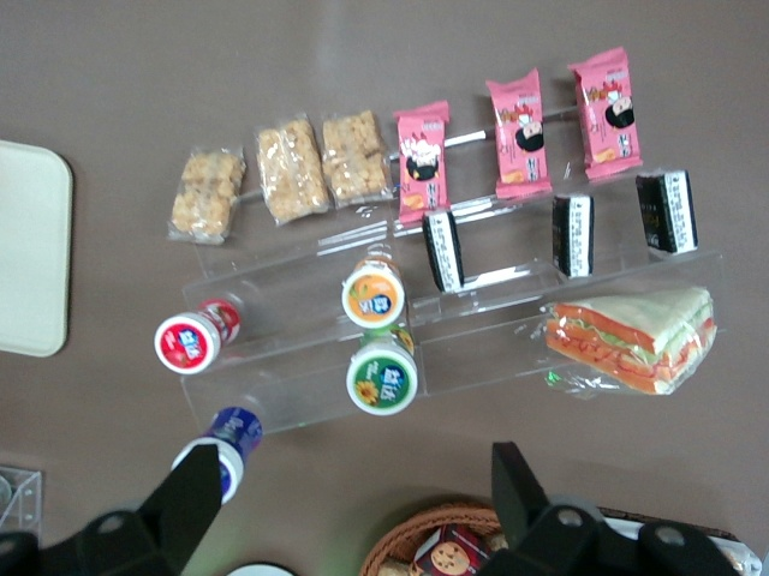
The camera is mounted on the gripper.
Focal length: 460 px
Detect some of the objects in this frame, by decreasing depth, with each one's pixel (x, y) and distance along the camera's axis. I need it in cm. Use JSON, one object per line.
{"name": "brown wicker basket", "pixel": [401, 543], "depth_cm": 60.8}
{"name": "clear acrylic display stand", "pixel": [288, 364], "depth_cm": 60.1}
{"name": "clear plastic container", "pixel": [489, 335], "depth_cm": 58.5}
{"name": "cookie package", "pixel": [453, 550], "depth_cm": 56.9}
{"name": "white tray", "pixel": [35, 183], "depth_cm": 56.4}
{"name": "cookie package", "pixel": [210, 179], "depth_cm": 52.4}
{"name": "cookie package", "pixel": [288, 159], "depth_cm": 51.9}
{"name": "cookie package", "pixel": [355, 161], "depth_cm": 50.7}
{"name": "pink snack package", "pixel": [421, 131], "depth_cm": 47.7}
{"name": "pink snack package", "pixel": [517, 105], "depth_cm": 46.8}
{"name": "pink snack package", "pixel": [604, 101], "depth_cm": 46.5}
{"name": "black and white package", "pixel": [439, 227], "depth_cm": 41.9}
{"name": "black and white package", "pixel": [573, 215], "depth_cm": 41.3}
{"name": "black and white package", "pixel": [668, 219], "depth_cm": 41.2}
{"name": "wrapped sandwich", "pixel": [649, 342], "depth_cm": 32.3}

